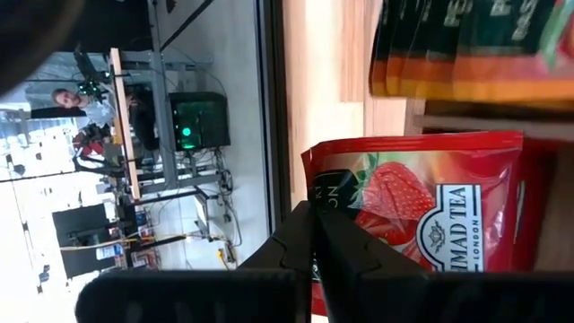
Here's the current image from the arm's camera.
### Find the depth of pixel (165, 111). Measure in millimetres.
2447 millimetres

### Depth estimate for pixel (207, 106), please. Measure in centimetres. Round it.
251 centimetres

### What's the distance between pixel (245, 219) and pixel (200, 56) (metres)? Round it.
1.73 metres

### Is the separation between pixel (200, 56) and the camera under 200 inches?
yes

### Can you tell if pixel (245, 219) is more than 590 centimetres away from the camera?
no

